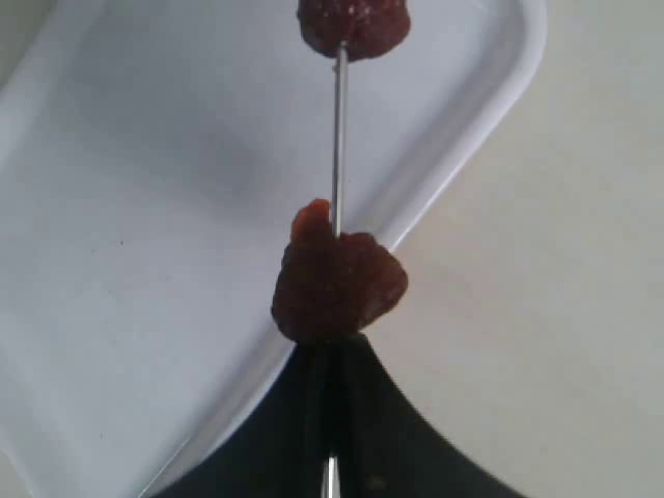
Question: Say the depth of the spot at pixel x=184, y=147.
Answer: approx. 0.203 m

Question: ok so the spot at pixel x=429, y=440 and the spot at pixel x=383, y=225, which one is further away from the camera in this shot
Answer: the spot at pixel x=383, y=225

Question: Camera distance of the spot at pixel x=603, y=396?
Answer: approx. 0.141 m

Question: Give me the depth of the spot at pixel x=587, y=350.
Answer: approx. 0.144 m

Question: Assess if the spot at pixel x=441, y=259 is at a larger distance from the camera than the spot at pixel x=98, y=143. Write 1 for yes and 0 for no.
Answer: 0

Question: Tell me the distance between the spot at pixel x=587, y=350 and the spot at pixel x=184, y=147.
Answer: approx. 0.157 m

Question: how far the spot at pixel x=429, y=440 from the spot at pixel x=98, y=143
Answer: approx. 0.198 m

